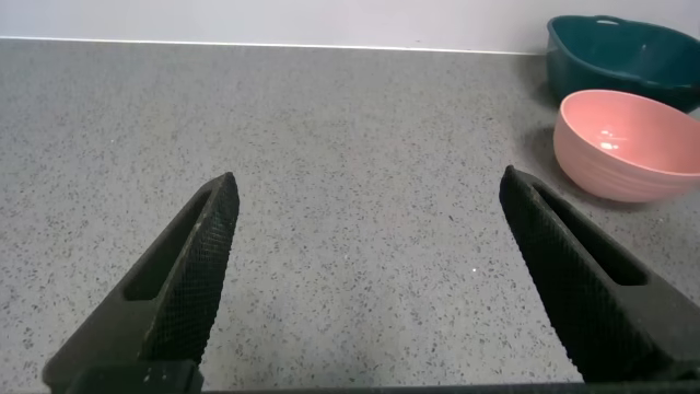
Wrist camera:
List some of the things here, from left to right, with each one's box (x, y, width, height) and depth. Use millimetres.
- teal plastic basket: [547, 15, 153, 97]; 535 mm
- pink bowl: [553, 90, 147, 112]; 406 mm

